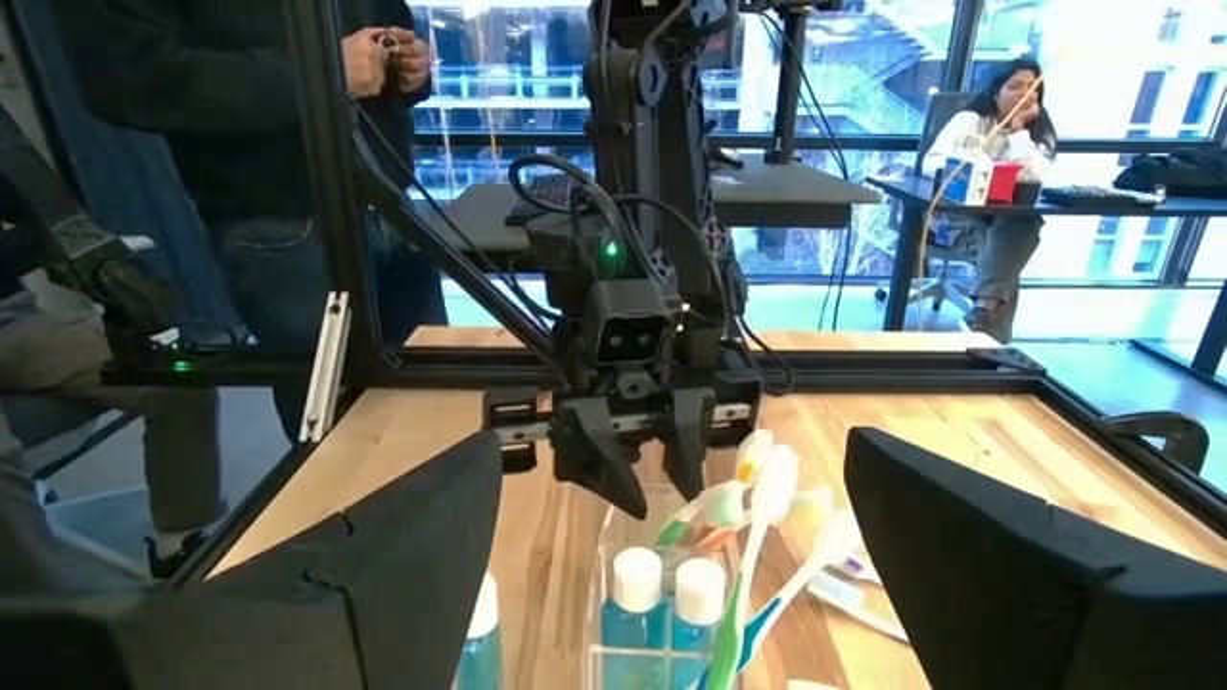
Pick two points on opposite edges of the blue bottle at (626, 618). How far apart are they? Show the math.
Actual span ≈ 3.1 cm
Edge pixels: (602, 618), (668, 618)
Apparent span = 668 − 602 = 66 px
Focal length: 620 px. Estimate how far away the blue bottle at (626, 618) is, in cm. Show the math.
Depth = focal length × actual span ÷ apparent span = 620 × 3.1 ÷ 66 = 29.1 cm
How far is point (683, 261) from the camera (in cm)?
59.3
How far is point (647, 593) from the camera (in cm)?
28.2
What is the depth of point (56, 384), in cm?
124.0
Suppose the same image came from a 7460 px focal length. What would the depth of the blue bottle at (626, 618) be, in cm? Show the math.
Depth = focal length × actual span ÷ apparent span = 7460 × 3.1 ÷ 66 = 350.4 cm
